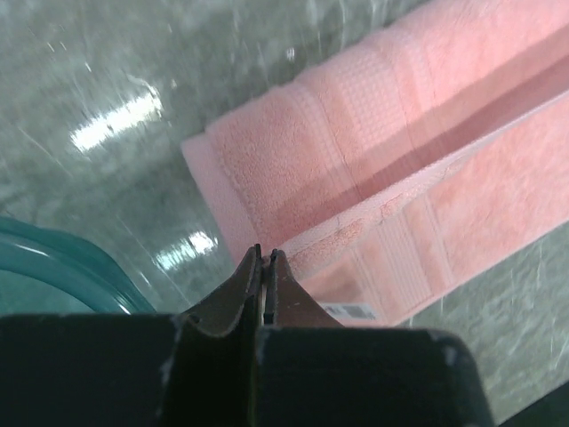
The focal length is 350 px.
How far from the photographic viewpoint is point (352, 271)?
0.860 ft

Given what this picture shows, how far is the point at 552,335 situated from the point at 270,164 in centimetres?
35.5

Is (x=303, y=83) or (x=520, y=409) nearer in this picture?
(x=303, y=83)

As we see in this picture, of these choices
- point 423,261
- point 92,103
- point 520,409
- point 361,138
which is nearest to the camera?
point 92,103

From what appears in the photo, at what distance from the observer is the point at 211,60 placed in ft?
0.65

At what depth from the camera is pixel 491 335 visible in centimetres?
33.0

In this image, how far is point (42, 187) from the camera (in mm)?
195

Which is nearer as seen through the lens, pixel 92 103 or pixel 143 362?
pixel 143 362

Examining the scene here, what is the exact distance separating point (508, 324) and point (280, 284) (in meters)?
0.33

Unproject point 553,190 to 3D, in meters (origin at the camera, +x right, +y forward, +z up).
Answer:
(0.222, 0.283, 0.021)

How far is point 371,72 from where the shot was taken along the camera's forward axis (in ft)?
0.68

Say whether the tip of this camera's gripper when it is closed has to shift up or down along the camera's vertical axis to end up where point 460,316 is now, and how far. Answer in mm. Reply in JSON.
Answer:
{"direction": "down", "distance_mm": 73}

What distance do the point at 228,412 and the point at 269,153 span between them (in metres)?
0.16

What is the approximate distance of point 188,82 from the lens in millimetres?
198

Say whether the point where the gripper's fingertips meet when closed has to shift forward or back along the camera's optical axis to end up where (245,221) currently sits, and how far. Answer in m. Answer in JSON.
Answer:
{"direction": "forward", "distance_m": 0.065}

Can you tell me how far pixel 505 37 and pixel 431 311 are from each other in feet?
0.70

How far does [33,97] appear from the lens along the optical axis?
181 millimetres

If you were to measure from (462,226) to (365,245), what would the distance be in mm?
83

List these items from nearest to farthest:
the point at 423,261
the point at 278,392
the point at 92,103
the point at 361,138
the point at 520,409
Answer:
the point at 278,392 < the point at 92,103 < the point at 361,138 < the point at 423,261 < the point at 520,409

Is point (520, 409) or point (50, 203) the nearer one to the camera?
point (50, 203)

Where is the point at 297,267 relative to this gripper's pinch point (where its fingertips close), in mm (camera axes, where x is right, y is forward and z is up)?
(14, 38, -10)

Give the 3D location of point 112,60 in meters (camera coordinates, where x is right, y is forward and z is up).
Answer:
(-0.092, 0.185, 0.084)

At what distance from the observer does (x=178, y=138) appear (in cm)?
20.6

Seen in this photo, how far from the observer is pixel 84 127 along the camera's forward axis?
7.54 inches

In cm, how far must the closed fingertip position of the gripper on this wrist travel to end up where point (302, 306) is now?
6.4

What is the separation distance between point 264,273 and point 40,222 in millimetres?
160

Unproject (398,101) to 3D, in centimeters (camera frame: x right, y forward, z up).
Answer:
(7.2, 21.6, 7.1)
